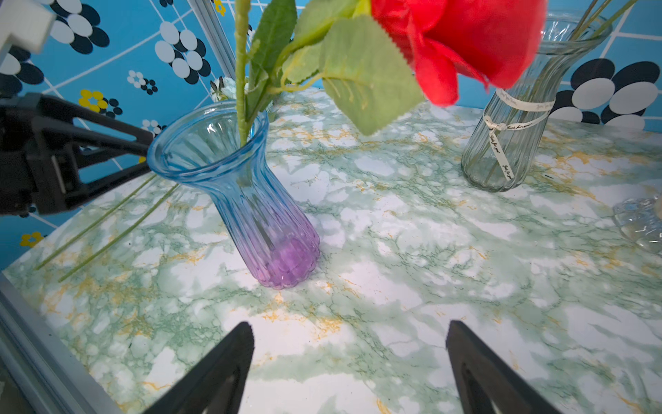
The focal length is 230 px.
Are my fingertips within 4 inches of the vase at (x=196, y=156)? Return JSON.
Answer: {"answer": false}
